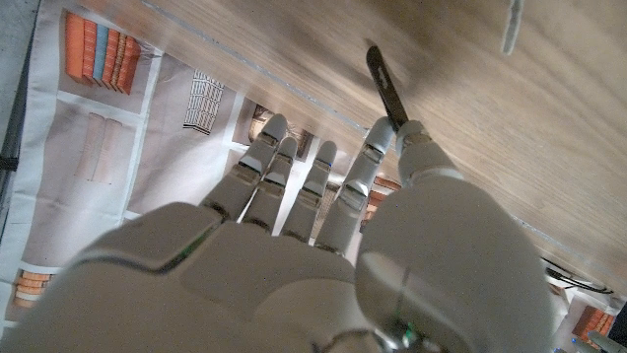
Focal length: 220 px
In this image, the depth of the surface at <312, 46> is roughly 14 centimetres.
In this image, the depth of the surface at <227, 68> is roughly 32 centimetres.
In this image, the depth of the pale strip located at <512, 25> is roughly 7 centimetres.
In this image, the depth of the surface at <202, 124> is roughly 50 centimetres.
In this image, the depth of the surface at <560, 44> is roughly 7 centimetres.
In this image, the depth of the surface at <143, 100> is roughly 48 centimetres.
